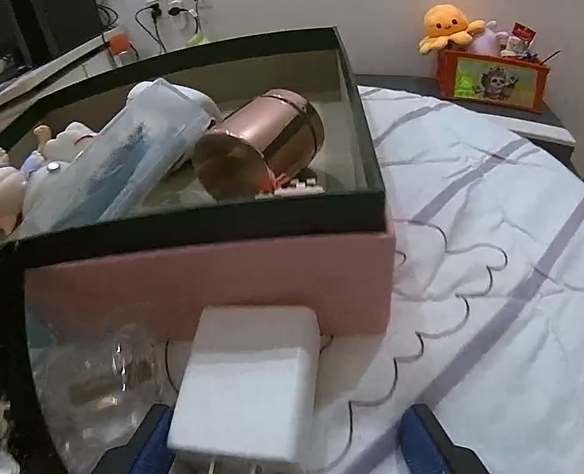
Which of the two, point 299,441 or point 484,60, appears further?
point 484,60

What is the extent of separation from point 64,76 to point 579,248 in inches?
51.72

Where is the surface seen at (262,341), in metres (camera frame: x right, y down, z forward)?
(-0.009, 0.031, 0.113)

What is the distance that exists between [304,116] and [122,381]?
0.140 m

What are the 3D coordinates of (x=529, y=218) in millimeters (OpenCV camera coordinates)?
(116, -14, 164)

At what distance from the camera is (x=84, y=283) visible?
0.120 meters

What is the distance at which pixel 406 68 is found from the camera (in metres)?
1.199

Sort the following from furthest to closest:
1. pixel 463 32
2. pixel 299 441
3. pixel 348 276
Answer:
pixel 463 32, pixel 348 276, pixel 299 441

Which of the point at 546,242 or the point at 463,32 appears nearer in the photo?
the point at 546,242

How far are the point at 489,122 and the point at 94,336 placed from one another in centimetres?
27.2

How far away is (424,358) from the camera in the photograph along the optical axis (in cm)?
12.0

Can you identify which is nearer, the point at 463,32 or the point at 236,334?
the point at 236,334

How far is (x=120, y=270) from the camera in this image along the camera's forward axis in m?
0.115

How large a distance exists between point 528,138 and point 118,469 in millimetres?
1109

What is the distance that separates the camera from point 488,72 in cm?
94.3

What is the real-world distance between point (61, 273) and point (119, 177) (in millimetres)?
46

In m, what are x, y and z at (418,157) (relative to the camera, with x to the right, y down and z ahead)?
(0.072, -0.047, 0.210)

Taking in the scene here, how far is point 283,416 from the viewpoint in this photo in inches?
3.68

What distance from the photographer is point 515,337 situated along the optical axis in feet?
0.392

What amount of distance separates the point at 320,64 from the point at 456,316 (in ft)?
0.741

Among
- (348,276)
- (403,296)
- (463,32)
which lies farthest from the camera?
(463,32)

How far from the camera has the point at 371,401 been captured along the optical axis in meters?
0.112

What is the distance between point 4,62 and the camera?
1.249 meters
